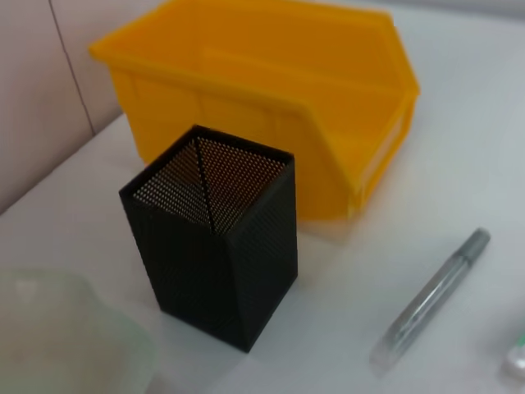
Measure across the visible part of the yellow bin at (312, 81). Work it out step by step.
Real size ≈ 23.7 cm
Edges: (115, 87), (409, 124)
Size in the image = √((409 − 115)² + (124 − 87)²) = 296 px
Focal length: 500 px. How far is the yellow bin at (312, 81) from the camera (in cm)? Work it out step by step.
Distance = focal length × real size ÷ size in the image = 500 × 23.7 ÷ 296 = 40.0 cm
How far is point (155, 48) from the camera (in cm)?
42.2
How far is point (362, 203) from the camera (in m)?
0.350
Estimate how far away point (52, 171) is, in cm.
47.2
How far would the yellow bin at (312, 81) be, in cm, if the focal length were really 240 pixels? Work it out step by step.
Distance = focal length × real size ÷ size in the image = 240 × 23.7 ÷ 296 = 19.2 cm
